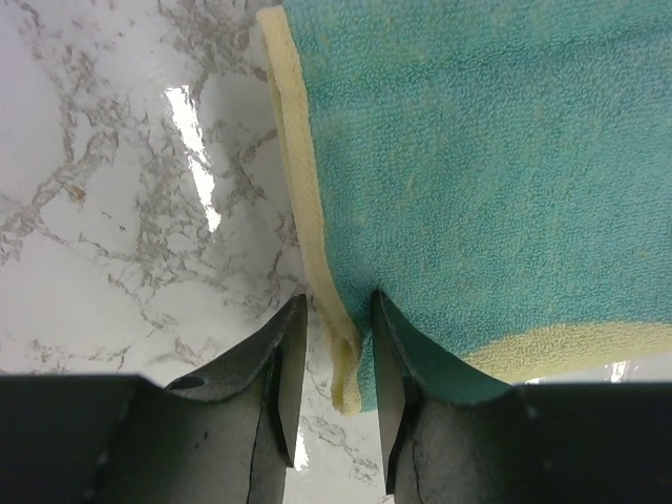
1. Find the distance between the point at (205,166) and the camera. Report lengths in centimetres.
12.5 cm.
2. What's the distance from my viewpoint to the point at (376,140), in centimetres?
12.2 cm.
3. quick q: the point at (278,249) under 30 cm from the cam?
Yes.
4. What's the camera depth reading for the point at (349,280), in centimetres?
13.8 cm.
5. Depth estimate for the point at (584,268), please. Report lengths in centimetres.
14.6 cm.
6. camera to the point at (89,290) distance pls
Report lengths in centimetres.
13.7 cm.
7. the depth at the point at (204,354), in centimetres?
15.6 cm.
8. How far apart are the point at (205,166) and the point at (376,140) in real space, point to point, in centimetres?
5.2 cm.
